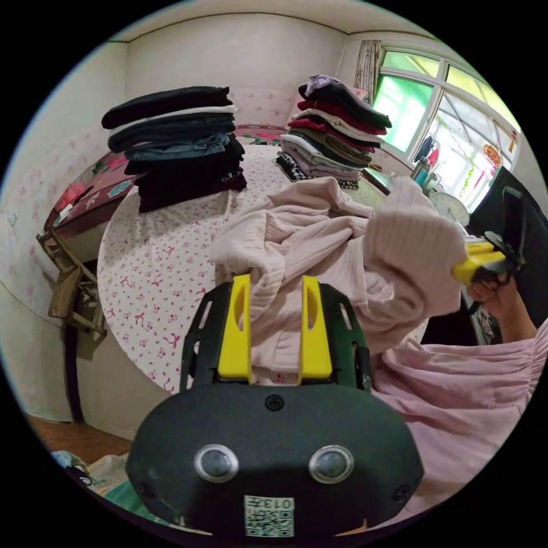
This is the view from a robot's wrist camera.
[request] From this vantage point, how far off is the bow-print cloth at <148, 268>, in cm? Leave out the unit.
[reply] 33.1
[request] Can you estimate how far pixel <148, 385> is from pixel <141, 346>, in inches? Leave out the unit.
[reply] 3.2
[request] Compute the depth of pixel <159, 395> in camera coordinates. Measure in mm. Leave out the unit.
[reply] 207
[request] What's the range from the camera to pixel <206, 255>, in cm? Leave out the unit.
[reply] 37.4
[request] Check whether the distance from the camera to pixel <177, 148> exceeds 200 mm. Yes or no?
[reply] Yes
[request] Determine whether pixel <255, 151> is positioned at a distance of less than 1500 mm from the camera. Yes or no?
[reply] Yes
